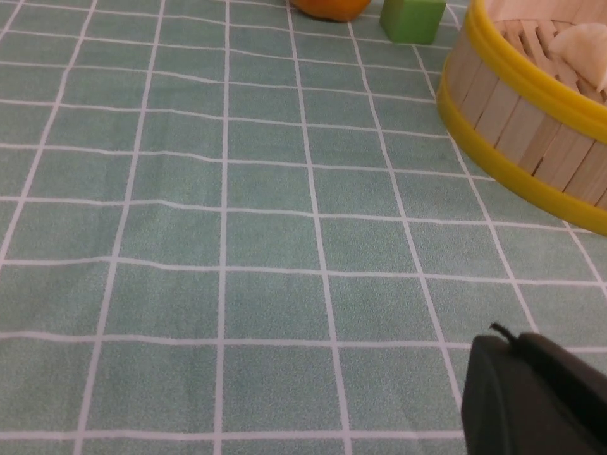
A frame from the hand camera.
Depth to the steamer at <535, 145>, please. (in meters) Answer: 0.321
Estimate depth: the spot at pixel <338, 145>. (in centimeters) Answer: 34.5
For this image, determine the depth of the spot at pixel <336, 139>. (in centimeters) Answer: 34.9
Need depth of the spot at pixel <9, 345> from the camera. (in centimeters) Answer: 21.7
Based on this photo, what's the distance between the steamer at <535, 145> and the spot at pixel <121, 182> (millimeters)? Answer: 224
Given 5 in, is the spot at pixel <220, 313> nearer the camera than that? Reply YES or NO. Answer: NO
